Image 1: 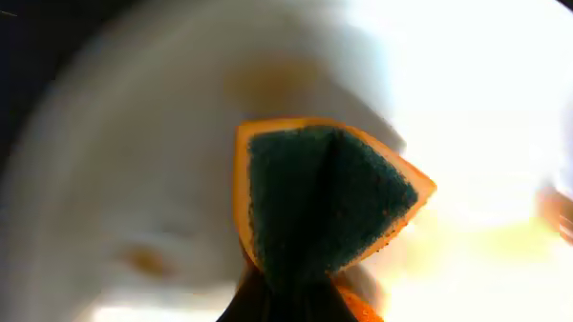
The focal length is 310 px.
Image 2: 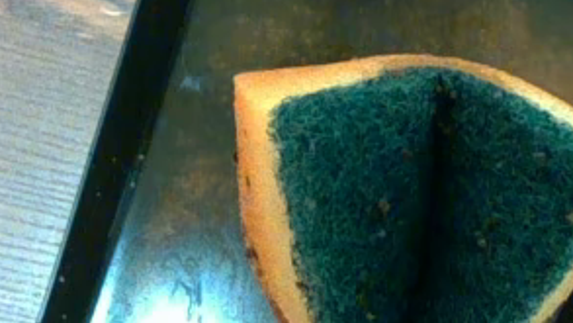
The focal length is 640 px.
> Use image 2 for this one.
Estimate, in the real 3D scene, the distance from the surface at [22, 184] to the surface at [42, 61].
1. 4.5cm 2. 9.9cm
1
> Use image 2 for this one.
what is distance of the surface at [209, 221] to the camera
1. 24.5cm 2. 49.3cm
1
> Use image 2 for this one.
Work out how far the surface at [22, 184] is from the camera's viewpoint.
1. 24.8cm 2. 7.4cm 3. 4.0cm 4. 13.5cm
1
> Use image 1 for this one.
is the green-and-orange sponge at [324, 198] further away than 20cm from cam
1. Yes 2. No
2
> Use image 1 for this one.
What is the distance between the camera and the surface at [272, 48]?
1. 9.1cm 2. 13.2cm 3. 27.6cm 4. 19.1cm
1
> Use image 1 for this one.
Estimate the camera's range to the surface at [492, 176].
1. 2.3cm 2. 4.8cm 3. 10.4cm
3
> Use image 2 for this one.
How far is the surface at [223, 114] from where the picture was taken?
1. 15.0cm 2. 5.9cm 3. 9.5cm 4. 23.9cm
4
